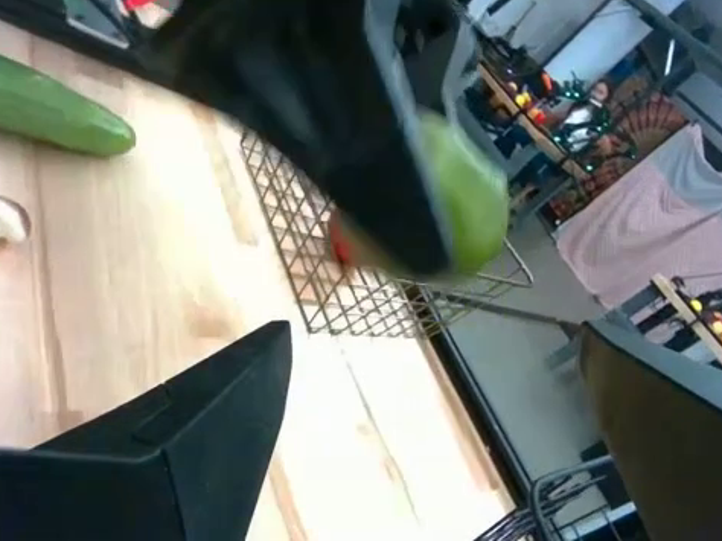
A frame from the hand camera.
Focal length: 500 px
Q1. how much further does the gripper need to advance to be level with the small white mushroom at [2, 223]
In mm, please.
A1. approx. 160 mm

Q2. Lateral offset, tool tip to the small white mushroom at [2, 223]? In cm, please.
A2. 22.8 cm to the left

